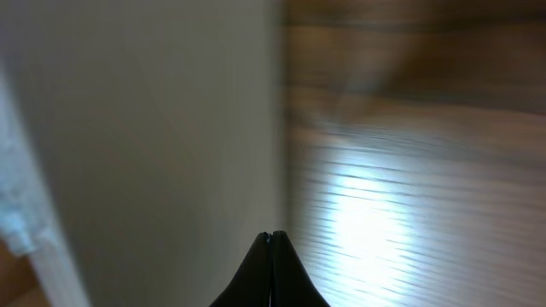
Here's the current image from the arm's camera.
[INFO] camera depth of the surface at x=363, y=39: 0.107 m
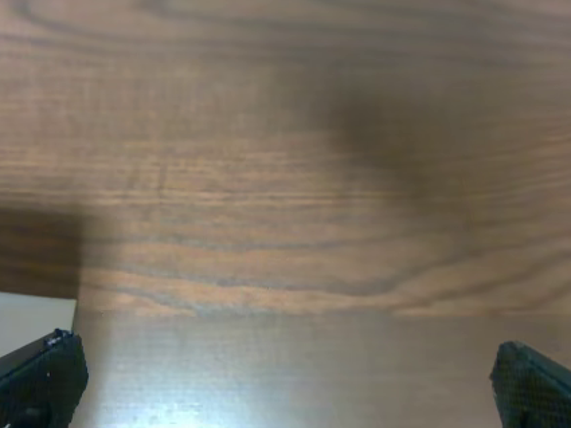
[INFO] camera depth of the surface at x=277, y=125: 0.330 m
